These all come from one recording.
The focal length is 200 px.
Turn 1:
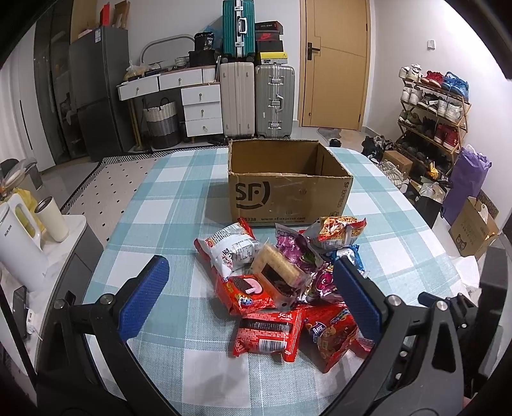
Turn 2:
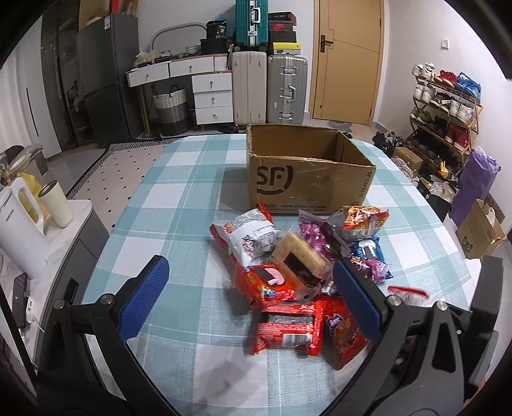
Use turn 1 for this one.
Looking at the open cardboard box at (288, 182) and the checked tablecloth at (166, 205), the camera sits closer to the open cardboard box.
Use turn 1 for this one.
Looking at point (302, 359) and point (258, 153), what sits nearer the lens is point (302, 359).
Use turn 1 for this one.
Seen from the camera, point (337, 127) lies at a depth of 301.8 cm.
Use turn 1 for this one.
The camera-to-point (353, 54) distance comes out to 216.8 cm.
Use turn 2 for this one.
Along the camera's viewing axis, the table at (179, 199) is 43.7 cm out.
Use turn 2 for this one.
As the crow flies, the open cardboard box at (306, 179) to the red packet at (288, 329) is 24.6 cm.
